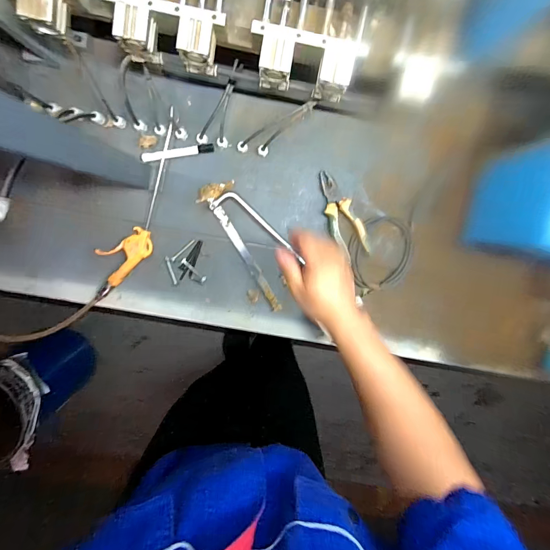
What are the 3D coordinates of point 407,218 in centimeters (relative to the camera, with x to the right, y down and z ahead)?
(27.2, -11.7, 65.8)

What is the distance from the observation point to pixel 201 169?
2.068ft

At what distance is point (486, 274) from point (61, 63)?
3.267 feet

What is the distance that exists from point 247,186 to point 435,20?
38.7 cm

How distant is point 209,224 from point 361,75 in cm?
38.2

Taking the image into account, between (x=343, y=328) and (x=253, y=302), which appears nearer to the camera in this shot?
(x=343, y=328)

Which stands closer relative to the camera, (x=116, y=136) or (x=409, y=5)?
(x=409, y=5)

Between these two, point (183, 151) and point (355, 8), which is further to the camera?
point (183, 151)

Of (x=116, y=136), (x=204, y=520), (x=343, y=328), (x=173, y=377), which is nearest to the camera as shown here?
(x=204, y=520)

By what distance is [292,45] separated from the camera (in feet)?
1.443

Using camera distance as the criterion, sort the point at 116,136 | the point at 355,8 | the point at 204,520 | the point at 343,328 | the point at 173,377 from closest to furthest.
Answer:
the point at 204,520
the point at 343,328
the point at 355,8
the point at 116,136
the point at 173,377

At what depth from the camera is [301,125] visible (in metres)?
0.596

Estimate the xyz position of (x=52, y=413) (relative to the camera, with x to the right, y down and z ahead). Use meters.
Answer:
(-0.745, 0.463, 1.072)

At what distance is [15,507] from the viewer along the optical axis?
0.923 metres

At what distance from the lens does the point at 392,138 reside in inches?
23.44

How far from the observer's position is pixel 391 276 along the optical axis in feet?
2.244

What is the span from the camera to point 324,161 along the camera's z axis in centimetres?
62.5

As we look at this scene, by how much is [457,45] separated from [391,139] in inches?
6.26

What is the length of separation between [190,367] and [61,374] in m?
0.472

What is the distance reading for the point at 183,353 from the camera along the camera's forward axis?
1.386m

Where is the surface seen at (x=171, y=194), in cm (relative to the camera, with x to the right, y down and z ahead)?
(-20.6, -16.0, 63.7)

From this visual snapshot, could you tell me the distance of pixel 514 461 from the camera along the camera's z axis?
1.028 m

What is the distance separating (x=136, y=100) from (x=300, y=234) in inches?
16.02
